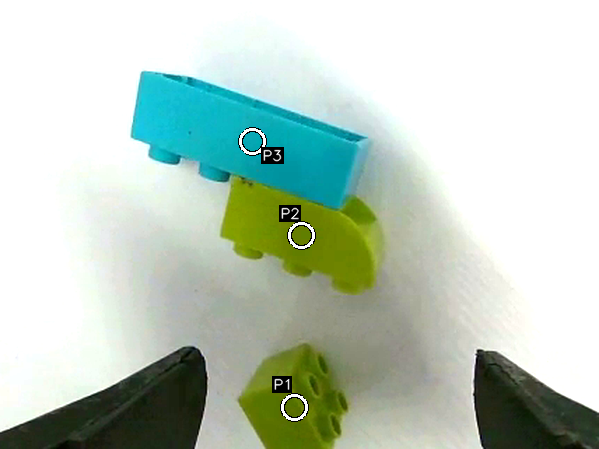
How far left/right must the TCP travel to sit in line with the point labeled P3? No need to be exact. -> left: 1 inch
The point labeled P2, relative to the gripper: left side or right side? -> left
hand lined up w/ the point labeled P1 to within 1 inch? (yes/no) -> no
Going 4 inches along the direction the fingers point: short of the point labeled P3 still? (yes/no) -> no
